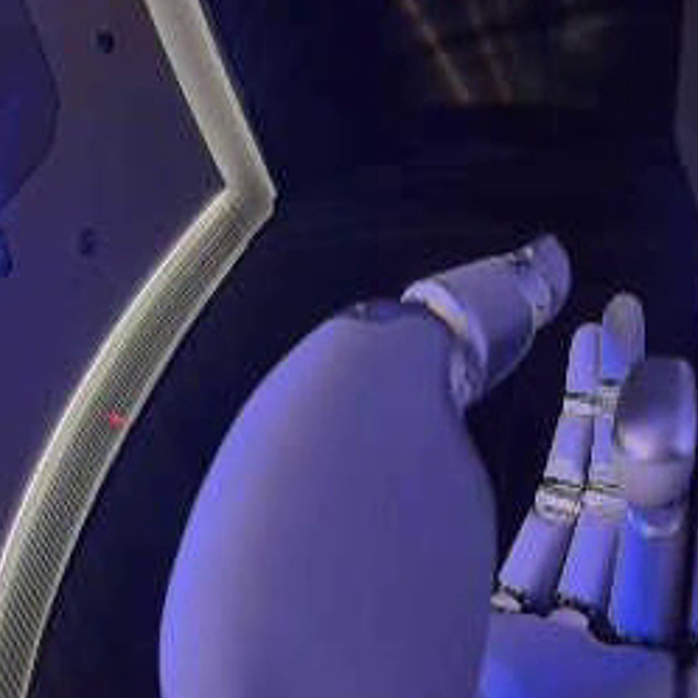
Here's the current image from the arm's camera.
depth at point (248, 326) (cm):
127
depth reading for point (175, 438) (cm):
119
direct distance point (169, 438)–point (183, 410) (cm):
9
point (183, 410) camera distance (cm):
124
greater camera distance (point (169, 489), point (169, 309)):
point (169, 309)
